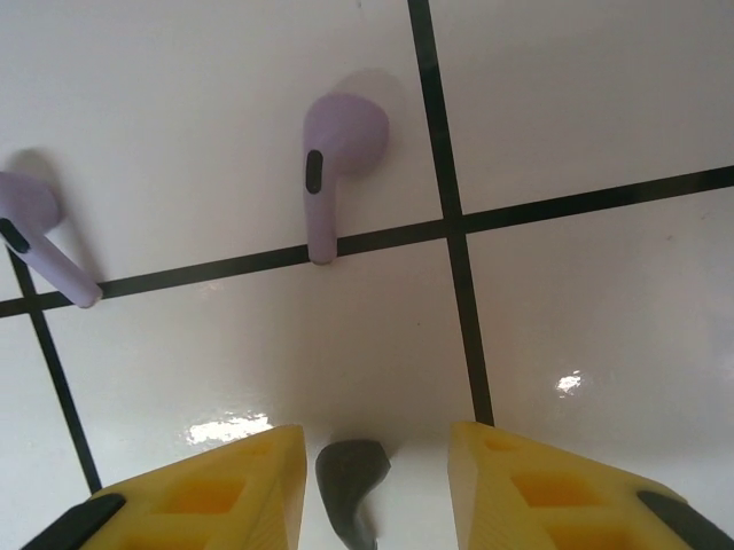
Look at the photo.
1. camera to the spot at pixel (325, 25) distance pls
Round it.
9 cm
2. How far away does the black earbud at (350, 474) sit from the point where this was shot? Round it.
10 cm
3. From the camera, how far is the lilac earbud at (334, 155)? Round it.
8 cm
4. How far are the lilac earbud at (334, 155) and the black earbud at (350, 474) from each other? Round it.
7 cm
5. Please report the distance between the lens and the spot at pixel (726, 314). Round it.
9 cm
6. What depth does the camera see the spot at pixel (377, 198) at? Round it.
9 cm
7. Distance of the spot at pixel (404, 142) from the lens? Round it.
9 cm
